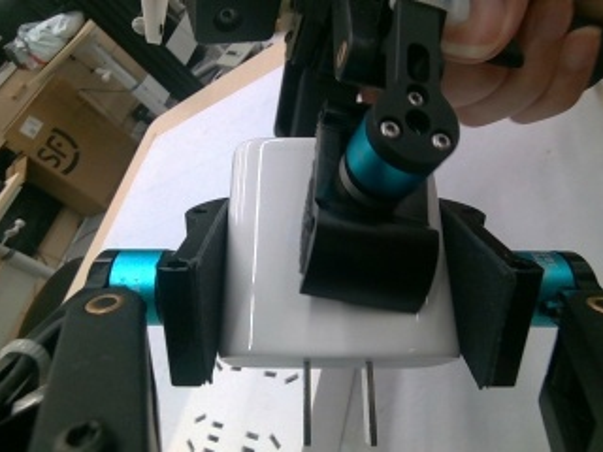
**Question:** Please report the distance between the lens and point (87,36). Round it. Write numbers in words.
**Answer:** two hundred twenty-seven centimetres

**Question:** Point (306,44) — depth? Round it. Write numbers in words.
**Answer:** fifteen centimetres

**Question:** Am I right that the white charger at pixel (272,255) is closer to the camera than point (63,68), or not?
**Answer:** yes

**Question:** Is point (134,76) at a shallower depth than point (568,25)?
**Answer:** no

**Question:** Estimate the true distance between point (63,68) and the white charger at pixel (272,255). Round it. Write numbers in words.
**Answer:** three hundred twenty-two centimetres

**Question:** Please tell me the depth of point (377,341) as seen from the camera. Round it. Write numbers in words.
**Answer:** eight centimetres

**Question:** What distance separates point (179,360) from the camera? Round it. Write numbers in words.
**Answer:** seven centimetres

